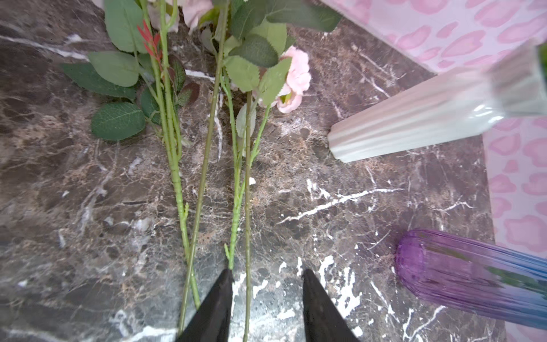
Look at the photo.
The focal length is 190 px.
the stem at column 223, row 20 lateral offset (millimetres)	left by 42
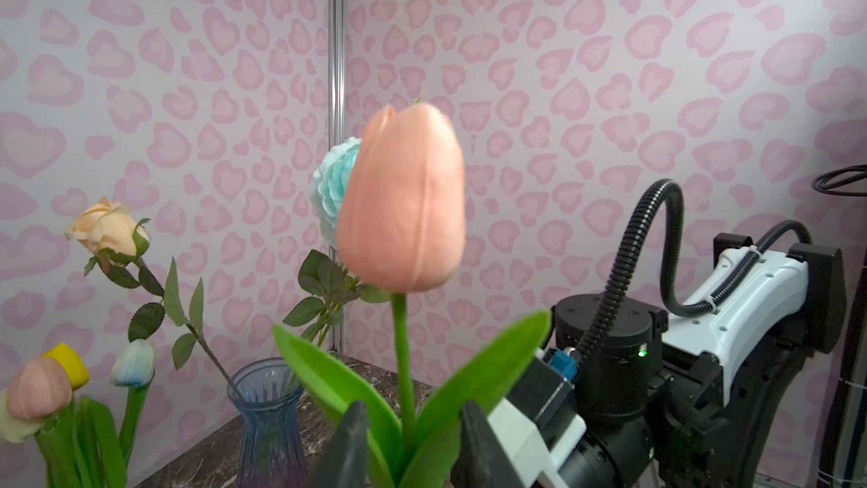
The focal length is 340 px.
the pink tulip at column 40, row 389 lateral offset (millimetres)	left by 286
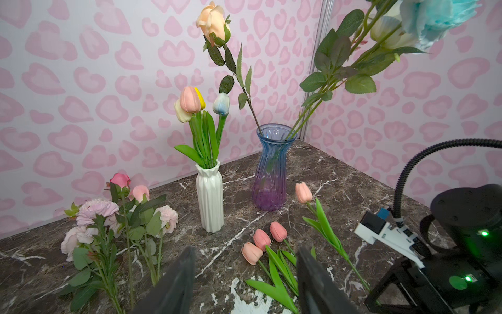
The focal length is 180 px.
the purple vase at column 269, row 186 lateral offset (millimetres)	right by 65
